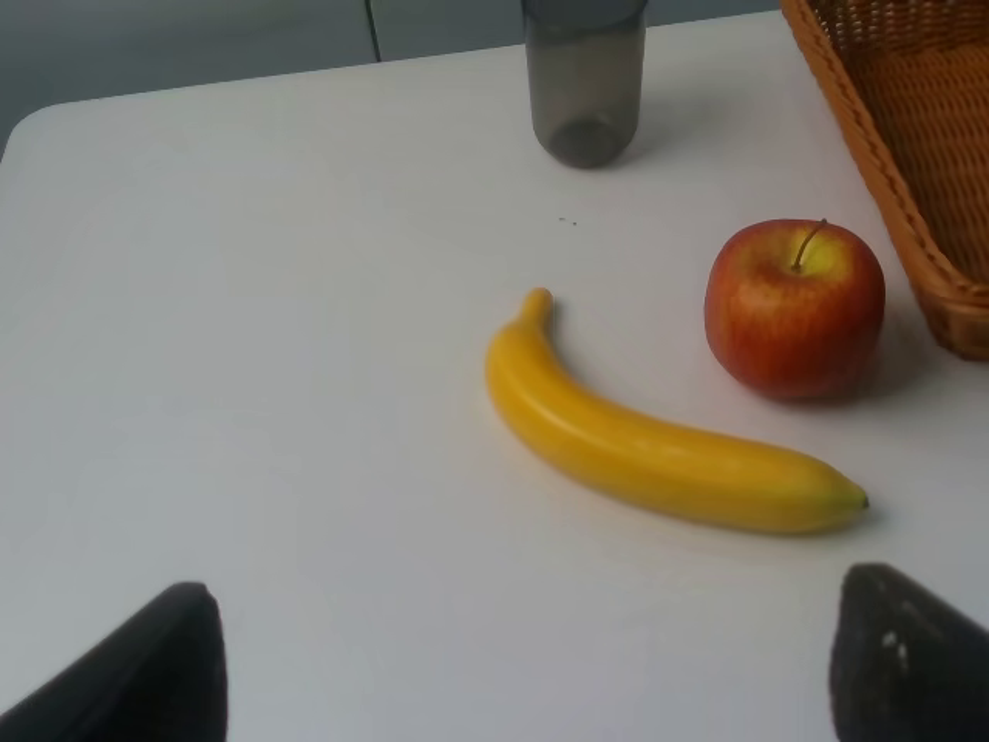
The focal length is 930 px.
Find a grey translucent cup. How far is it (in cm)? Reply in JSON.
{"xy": [586, 81], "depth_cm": 52.2}
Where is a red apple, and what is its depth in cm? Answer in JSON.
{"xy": [793, 306], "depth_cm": 40.5}
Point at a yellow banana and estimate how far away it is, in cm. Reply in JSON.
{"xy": [659, 441], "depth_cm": 40.5}
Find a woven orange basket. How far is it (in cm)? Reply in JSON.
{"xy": [912, 139], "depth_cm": 53.9}
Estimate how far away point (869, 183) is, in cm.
46.6
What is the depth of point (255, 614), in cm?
40.5
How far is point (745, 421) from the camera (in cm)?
44.8
